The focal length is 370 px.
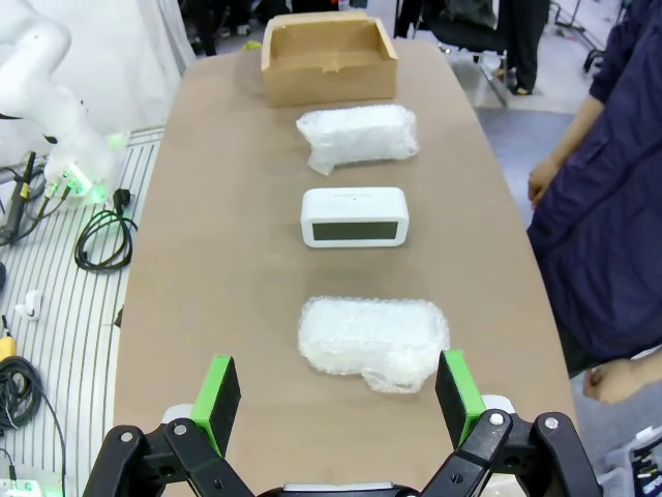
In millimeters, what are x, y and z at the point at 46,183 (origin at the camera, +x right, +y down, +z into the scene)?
(-757, -192, 783)

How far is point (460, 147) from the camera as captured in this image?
606mm

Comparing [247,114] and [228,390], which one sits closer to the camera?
[228,390]

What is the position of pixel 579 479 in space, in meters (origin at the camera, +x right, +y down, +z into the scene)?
(0.058, 0.052, 0.063)

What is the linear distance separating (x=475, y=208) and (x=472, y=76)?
6.889 ft

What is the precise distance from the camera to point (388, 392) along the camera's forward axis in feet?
1.370

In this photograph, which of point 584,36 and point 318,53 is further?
point 584,36

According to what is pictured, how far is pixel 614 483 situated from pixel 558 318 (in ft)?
3.347

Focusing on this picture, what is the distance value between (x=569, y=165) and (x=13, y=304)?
114.5 centimetres

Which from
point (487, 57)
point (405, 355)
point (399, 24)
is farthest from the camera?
point (487, 57)

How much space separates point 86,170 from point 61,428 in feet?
1.845

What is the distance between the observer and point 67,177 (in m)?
0.708

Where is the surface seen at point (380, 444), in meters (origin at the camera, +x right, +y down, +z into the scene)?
(0.055, 0.212, 0.388)

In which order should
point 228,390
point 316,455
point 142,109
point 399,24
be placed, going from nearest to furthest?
point 228,390, point 316,455, point 142,109, point 399,24

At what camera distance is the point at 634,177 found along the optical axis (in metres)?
0.383

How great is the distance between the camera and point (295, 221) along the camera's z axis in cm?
54.2

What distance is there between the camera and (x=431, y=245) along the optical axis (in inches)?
20.17

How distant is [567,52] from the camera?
8.038 feet

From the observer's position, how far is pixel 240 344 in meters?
0.453

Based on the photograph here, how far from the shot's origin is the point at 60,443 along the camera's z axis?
1.611 feet

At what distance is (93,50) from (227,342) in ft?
5.788

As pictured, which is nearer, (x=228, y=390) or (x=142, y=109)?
(x=228, y=390)

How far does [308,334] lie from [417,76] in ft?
1.973
